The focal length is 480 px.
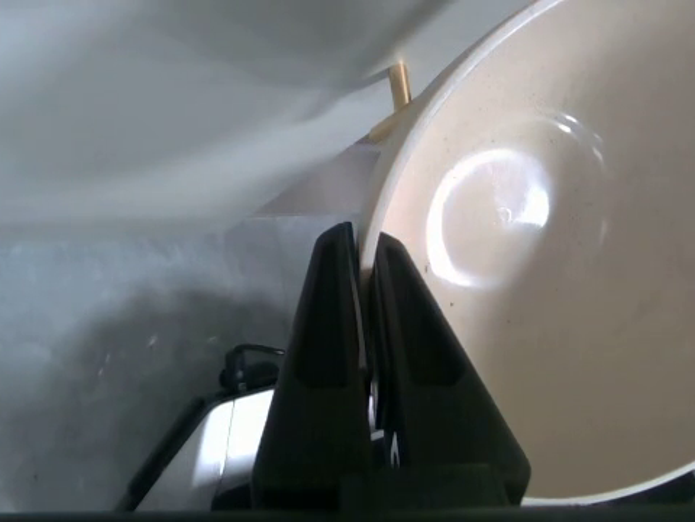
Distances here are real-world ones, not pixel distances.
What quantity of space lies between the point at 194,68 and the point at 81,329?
23.00 inches

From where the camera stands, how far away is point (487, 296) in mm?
181

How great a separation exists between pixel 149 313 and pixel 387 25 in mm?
629

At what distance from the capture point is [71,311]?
662 mm

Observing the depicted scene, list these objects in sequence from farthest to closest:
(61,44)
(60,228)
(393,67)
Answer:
(60,228) > (393,67) > (61,44)

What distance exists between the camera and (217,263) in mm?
776

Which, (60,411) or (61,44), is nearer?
(61,44)

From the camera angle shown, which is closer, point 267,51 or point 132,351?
point 267,51

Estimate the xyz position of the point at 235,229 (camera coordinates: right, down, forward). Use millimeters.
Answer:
(-192, -52, 798)

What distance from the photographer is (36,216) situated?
1.401 ft

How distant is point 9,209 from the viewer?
38.2 centimetres

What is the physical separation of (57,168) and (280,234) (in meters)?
0.535

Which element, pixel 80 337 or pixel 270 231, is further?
pixel 270 231

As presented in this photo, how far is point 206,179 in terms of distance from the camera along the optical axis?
40.4cm

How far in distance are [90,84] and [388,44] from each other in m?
0.138

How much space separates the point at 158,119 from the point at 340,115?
0.113 m

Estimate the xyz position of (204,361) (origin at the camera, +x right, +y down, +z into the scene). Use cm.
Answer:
(-23.1, 16.2, 75.0)

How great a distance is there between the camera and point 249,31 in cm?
19.1

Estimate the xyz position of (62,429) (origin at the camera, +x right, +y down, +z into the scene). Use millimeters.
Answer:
(-402, 238, 641)

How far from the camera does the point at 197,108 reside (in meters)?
0.257

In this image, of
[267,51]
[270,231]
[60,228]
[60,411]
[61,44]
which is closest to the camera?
[61,44]

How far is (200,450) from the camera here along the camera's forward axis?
1.657ft

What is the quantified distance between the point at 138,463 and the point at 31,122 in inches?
23.79
